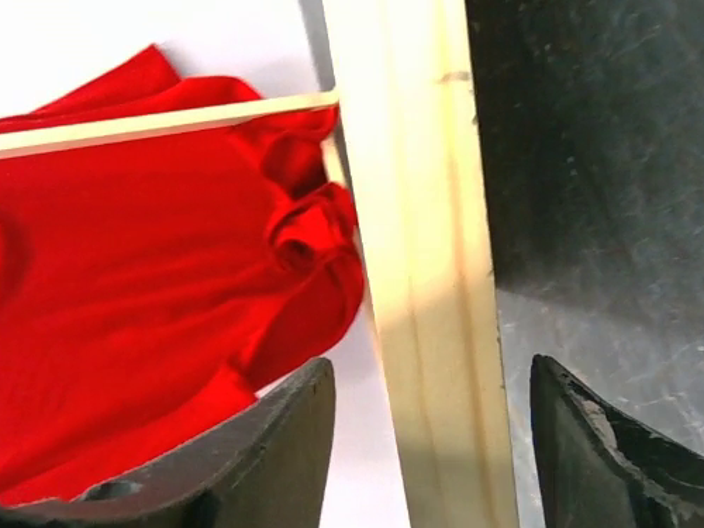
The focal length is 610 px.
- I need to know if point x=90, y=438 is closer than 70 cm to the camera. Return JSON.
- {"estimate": true}
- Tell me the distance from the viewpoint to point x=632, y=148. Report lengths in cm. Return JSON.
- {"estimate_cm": 27.5}
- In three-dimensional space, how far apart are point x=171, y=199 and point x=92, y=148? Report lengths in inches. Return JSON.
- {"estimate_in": 3.1}
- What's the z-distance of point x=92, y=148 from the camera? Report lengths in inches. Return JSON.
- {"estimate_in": 23.4}
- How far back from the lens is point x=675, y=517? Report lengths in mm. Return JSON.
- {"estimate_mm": 55}
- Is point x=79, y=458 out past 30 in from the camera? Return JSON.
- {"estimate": false}
